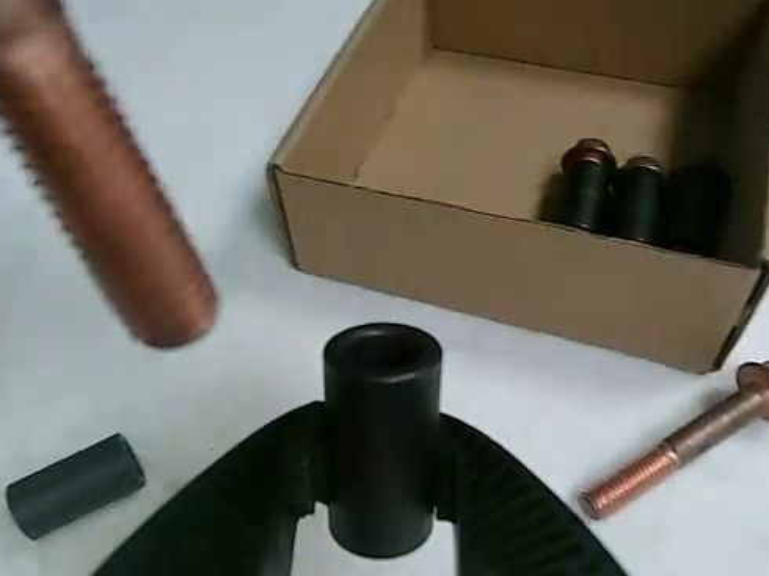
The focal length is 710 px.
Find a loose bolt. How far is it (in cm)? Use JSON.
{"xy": [697, 432], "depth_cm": 20.9}
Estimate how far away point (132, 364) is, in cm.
24.2
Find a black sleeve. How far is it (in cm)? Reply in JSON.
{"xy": [380, 432], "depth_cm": 11.6}
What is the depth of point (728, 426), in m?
0.210
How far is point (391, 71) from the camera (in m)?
0.301
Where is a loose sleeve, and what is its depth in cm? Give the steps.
Position in the image: (74, 484)
Edges: (61, 460), (87, 514)
Span in the image = sqrt((87 - 61)^2 + (514 - 460)^2) = 60 px
True span ≈ 1.7 cm
Depth = focal length * true span / span in the image = 710 * 1.7 / 60 = 20.1 cm
